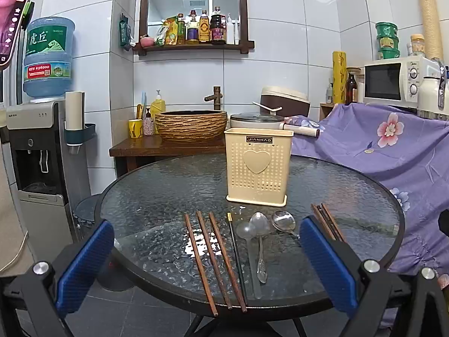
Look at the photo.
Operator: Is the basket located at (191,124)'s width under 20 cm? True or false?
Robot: true
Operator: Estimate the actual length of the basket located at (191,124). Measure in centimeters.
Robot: 36.3 cm
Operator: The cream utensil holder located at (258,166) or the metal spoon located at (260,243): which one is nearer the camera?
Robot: the metal spoon
